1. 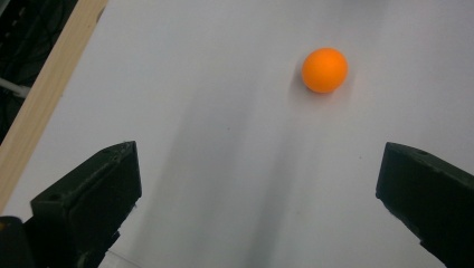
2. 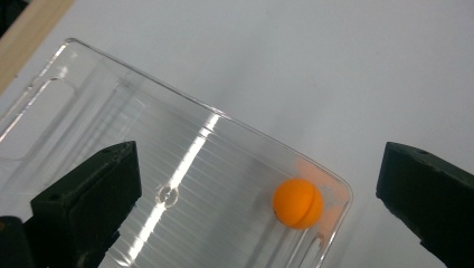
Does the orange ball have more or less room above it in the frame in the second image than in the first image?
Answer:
more
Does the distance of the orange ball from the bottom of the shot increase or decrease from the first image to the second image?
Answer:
decrease
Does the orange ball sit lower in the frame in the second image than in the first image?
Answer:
yes
